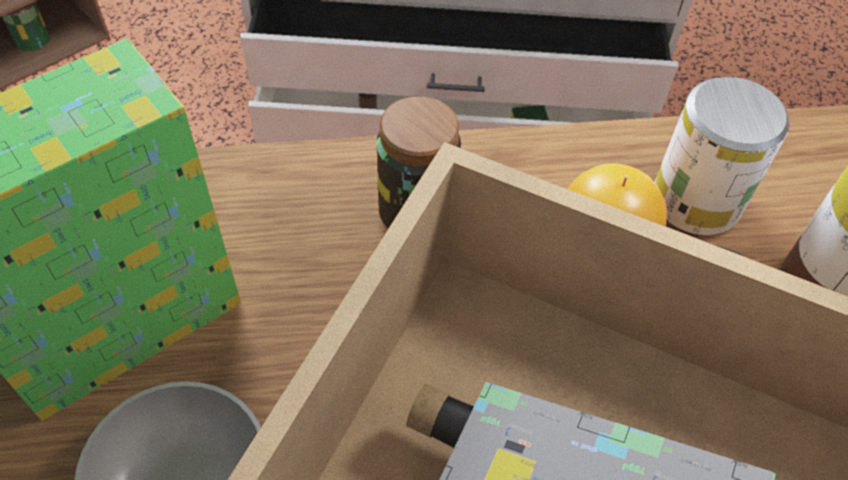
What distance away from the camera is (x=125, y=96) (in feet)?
1.519

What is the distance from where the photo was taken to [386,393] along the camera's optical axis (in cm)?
58.8

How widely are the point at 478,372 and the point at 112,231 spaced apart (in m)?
0.266

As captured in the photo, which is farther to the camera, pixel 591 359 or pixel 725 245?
pixel 725 245

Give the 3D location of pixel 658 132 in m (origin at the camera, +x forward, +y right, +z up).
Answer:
(0.743, 0.208, 0.095)

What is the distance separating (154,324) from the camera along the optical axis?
1.898 feet

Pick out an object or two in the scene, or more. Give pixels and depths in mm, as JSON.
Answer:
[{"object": "box", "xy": [101, 228], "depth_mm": 483}]

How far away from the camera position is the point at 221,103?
71.03 inches

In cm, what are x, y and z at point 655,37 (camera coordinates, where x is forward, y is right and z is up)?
(164.9, 45.5, 39.8)

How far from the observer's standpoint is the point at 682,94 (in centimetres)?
185.8

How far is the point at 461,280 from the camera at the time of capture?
644 millimetres

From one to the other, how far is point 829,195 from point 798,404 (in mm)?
148

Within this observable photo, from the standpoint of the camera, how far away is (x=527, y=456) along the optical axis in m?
0.486

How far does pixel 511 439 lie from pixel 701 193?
0.861 ft

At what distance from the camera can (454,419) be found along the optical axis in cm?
52.3

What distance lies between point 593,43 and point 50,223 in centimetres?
140.4

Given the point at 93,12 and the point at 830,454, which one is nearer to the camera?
the point at 830,454

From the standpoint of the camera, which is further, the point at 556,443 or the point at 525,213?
the point at 525,213
